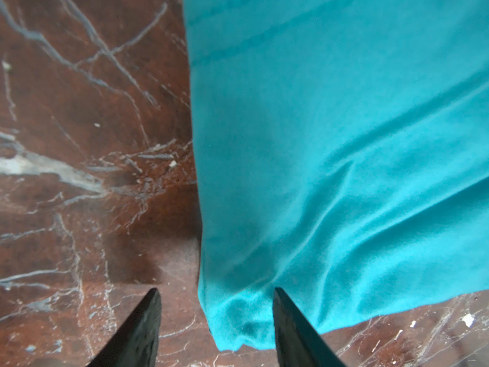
how far in front of the tool tip is the teal cloth seen at (x=352, y=105), along the approach
A rough figure will do.
14 mm

How much should the hand move in the plane perpendicular to the gripper's axis to point right at the teal cloth seen at (x=352, y=105)? A rough figure will do.
49 mm right / 78 mm up

